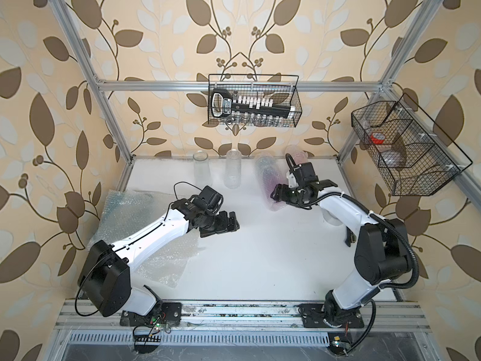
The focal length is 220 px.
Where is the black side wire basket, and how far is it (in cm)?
(400, 140), 81.6 cm
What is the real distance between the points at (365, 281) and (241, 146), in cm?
85.6
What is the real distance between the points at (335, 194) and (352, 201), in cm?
4.5
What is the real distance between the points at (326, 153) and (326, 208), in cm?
72.2
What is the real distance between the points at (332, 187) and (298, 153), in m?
0.498
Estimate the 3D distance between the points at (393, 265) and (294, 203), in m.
0.386
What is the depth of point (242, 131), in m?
1.137
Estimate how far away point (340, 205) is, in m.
0.575
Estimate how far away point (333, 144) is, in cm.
119.8
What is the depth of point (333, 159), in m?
1.228
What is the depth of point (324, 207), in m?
0.641
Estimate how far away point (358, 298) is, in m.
0.580
